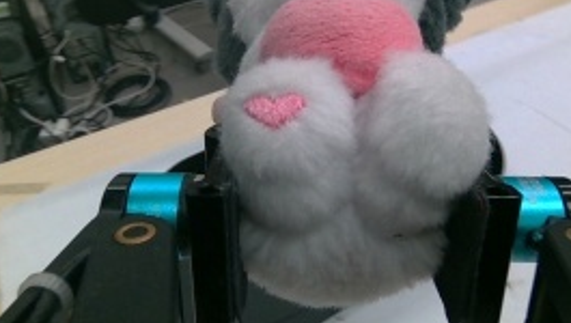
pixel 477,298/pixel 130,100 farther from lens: pixel 130,100
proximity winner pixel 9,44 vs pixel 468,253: pixel 468,253
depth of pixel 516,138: 16.3 inches
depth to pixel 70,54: 60.7 inches
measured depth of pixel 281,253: 3.2 inches
